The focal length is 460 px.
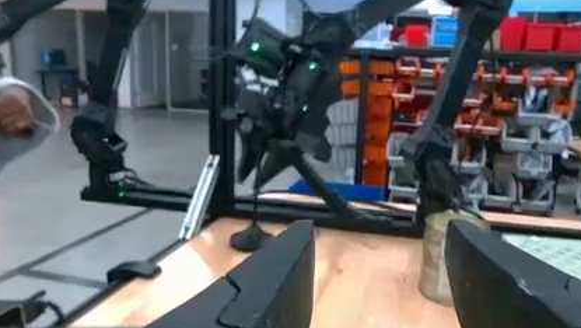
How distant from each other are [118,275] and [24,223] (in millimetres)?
3234

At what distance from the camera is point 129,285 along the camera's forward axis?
575 millimetres

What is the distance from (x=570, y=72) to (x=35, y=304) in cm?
232.5

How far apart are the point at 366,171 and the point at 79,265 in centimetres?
180.0

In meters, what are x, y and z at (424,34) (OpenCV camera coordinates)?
(0.811, -0.780, 2.653)

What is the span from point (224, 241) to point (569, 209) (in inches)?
138.87

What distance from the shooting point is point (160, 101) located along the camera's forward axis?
5.067m

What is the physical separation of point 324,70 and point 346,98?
7.610 ft

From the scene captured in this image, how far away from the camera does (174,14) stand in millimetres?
4848

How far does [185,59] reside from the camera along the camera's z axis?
494.2 centimetres

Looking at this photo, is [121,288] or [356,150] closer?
[121,288]

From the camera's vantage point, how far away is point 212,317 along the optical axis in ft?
0.205

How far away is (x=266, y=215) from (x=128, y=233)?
266.5 cm

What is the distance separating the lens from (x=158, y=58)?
4947 mm

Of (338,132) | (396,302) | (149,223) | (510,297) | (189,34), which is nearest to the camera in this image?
(510,297)

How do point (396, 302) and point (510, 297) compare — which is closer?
point (510, 297)

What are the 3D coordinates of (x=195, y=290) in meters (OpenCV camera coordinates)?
(-0.114, 0.153, 0.563)

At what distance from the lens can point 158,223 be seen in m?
3.411

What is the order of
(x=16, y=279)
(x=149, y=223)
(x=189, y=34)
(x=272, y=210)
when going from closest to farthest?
(x=272, y=210) → (x=16, y=279) → (x=149, y=223) → (x=189, y=34)

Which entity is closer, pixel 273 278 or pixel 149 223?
pixel 273 278

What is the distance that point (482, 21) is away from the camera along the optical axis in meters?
0.644

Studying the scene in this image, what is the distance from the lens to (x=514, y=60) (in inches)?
82.62

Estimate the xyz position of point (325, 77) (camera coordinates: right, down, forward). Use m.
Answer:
(0.052, -0.125, 0.657)
